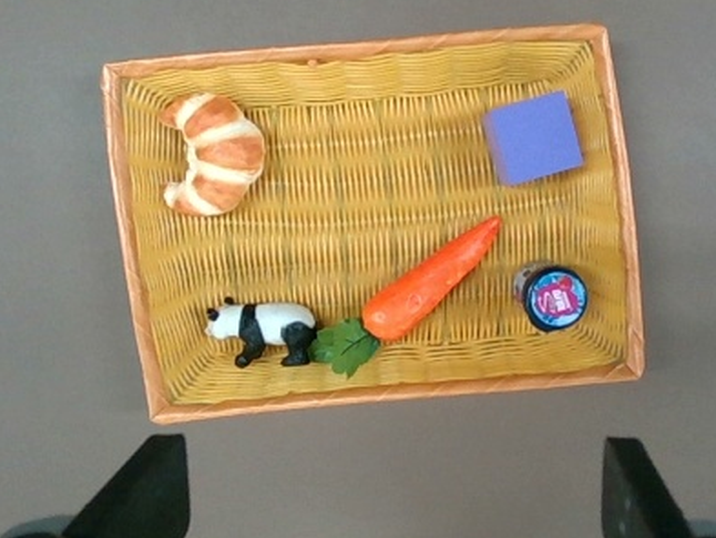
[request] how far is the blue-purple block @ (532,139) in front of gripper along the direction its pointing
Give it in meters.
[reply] 0.396 meters ahead.
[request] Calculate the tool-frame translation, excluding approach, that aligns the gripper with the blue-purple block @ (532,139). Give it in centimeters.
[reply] Move 8.3 centimeters right and 8.4 centimeters up.
